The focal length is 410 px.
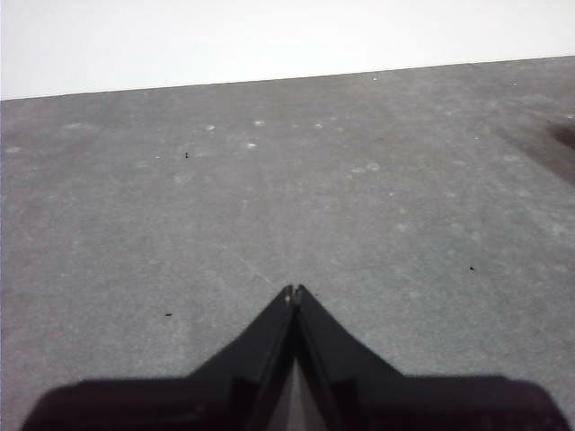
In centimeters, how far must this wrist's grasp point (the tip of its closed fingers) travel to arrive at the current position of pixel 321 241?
20.6

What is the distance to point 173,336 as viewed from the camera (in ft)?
0.858

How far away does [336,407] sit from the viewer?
2.74 inches

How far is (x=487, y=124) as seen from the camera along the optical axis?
53.0 centimetres

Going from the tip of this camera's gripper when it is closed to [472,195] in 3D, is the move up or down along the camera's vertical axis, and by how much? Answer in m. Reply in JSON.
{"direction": "up", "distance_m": 0.047}

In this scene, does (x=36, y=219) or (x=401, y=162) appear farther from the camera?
(x=401, y=162)

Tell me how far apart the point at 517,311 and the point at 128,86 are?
660 millimetres

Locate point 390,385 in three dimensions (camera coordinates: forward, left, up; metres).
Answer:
(0.056, -0.013, -0.023)

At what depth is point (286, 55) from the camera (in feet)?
2.321

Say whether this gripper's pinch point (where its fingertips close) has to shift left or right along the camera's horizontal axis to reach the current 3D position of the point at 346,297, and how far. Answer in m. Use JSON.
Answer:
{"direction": "right", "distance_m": 0.036}

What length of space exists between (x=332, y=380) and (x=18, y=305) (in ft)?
0.962

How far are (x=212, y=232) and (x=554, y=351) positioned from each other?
0.259 metres

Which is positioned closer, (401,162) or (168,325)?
(168,325)

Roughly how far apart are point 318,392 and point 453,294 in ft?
0.740

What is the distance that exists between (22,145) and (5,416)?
40.0 cm

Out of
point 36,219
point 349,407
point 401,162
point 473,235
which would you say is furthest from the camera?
point 401,162

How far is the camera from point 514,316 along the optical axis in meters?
0.267

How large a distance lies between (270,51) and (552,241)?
0.537 metres

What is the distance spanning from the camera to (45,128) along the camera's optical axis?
558mm

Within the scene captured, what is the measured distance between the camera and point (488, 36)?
2.463ft

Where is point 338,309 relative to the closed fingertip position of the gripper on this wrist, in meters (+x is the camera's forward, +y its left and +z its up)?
(0.142, -0.030, -0.036)

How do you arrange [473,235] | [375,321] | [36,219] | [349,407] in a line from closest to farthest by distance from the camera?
1. [349,407]
2. [375,321]
3. [473,235]
4. [36,219]

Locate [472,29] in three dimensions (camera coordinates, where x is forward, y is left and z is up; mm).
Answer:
(738, -320, 337)

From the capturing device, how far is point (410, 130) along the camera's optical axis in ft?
1.707

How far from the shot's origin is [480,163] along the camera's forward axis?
17.36 inches

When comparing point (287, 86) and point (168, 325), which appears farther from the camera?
point (287, 86)

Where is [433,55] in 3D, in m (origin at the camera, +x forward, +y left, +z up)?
(0.753, -0.255, 0.296)
